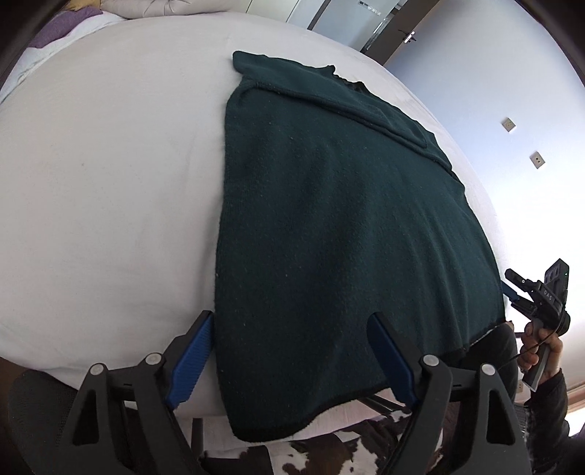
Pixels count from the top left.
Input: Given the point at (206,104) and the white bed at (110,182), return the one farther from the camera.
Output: the point at (206,104)
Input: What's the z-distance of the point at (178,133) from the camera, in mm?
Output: approx. 145 mm
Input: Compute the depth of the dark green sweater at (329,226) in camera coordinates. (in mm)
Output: approx. 145 mm
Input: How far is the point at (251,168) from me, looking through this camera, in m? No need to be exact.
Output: approx. 0.14 m
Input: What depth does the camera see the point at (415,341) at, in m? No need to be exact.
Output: approx. 0.13 m
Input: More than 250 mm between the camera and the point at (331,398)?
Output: no
